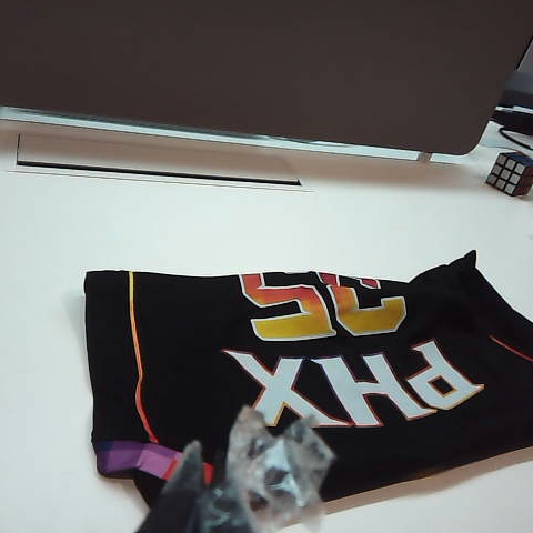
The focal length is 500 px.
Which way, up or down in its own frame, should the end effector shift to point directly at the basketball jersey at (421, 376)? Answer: down
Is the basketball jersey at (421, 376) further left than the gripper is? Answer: no
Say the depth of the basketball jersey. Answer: approximately 43.0 centimetres
